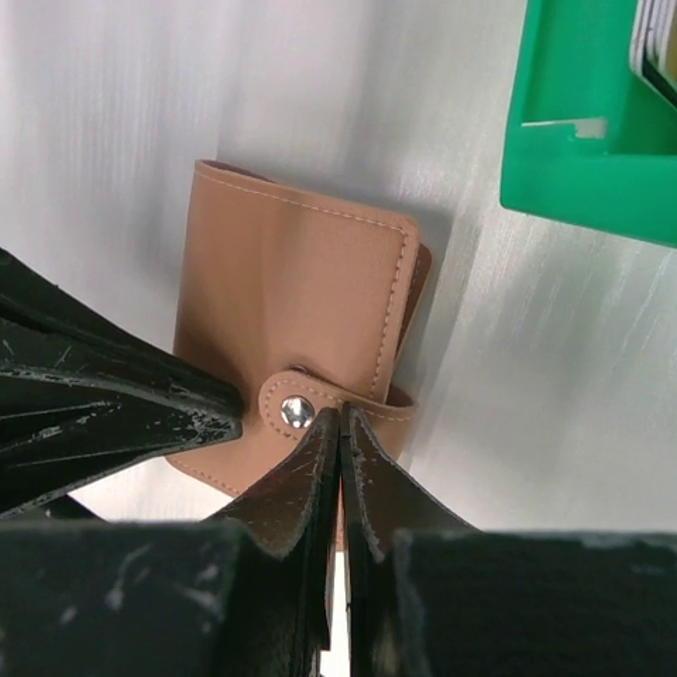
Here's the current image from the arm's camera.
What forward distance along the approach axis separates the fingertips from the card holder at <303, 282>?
1 in
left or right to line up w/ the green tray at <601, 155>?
Right
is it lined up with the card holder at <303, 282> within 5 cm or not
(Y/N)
Y
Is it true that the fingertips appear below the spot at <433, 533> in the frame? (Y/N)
N
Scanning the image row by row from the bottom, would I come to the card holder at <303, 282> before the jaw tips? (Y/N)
N
